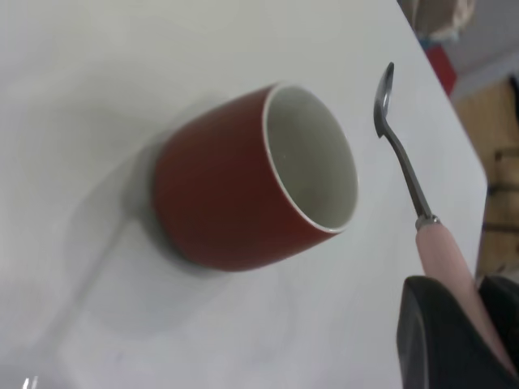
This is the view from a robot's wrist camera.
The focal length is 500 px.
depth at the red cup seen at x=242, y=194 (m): 0.233
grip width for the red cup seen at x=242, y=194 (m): 0.114
